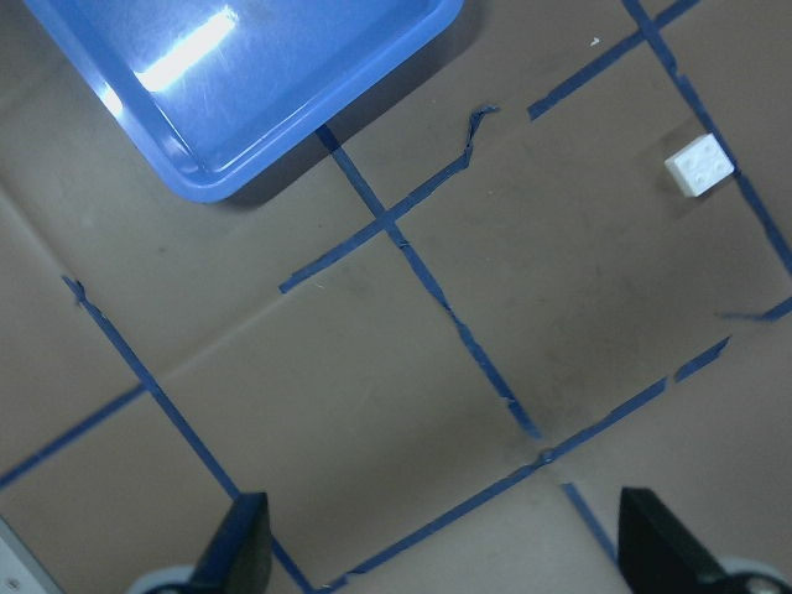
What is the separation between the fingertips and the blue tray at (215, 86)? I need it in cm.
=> 39 centimetres.
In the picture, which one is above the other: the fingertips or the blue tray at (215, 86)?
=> The blue tray at (215, 86).
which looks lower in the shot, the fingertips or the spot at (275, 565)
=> The spot at (275, 565).
